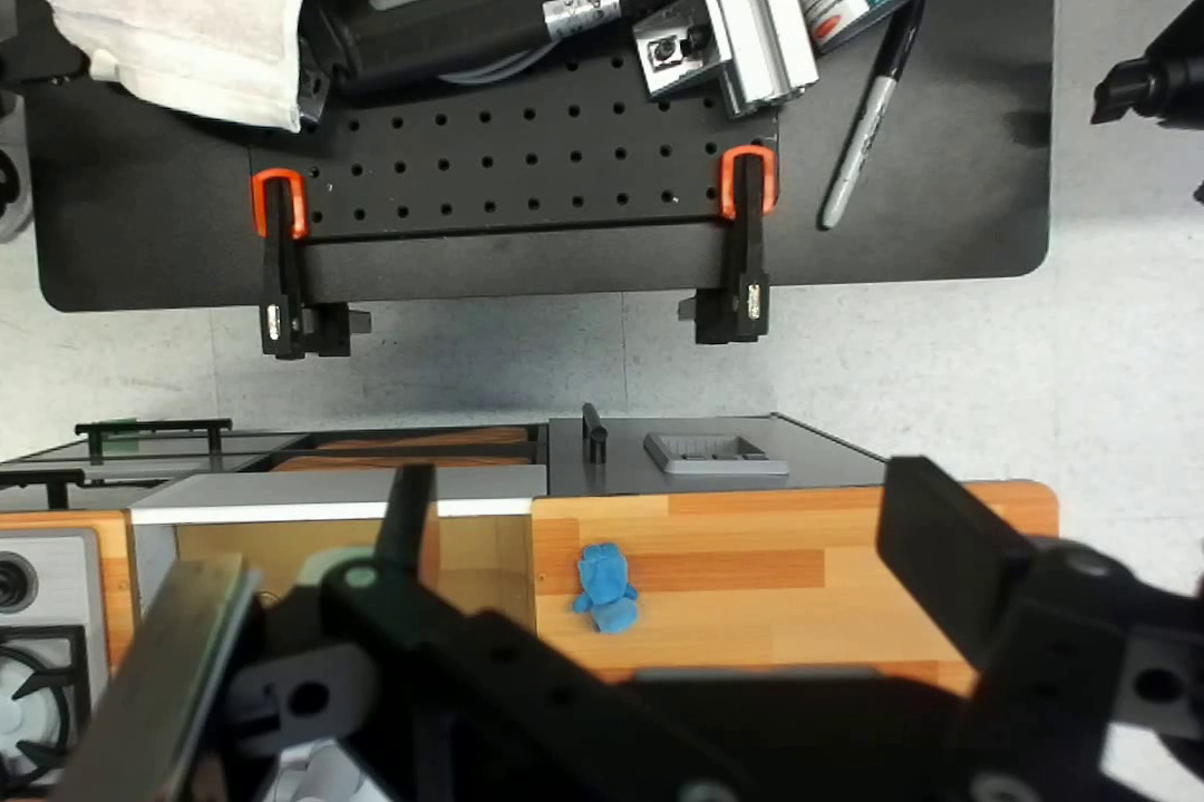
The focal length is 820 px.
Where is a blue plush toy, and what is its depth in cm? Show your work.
Position in the image: (610, 597)
Opposite edges: (604, 544), (604, 632)
Size in the image = 632 - 544 = 88 px
Actual size: about 6.2 cm
Distance = focal length * actual size / size in the image = 820 * 6.2 / 88 = 57.8 cm
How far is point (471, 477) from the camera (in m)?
0.78
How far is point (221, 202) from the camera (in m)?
0.61
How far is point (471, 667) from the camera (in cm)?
8.7
